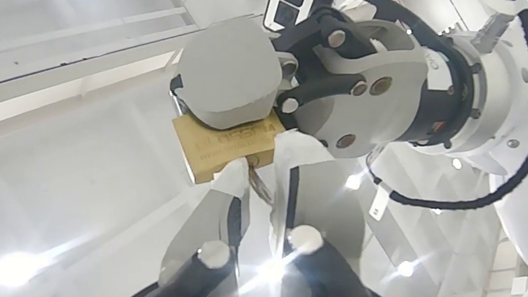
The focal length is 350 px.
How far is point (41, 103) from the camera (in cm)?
294.0
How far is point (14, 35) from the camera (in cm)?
291.6
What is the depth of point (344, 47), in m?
0.153
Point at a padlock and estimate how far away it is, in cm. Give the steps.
Location: (224, 145)
Edge pixels: (182, 151), (280, 123)
Size in the image = sqrt((280 - 182)^2 + (151 - 123)^2) = 102 px
Actual size ≈ 4.3 cm
Depth = focal length * actual size / size in the image = 350 * 4.3 / 102 = 14.8 cm
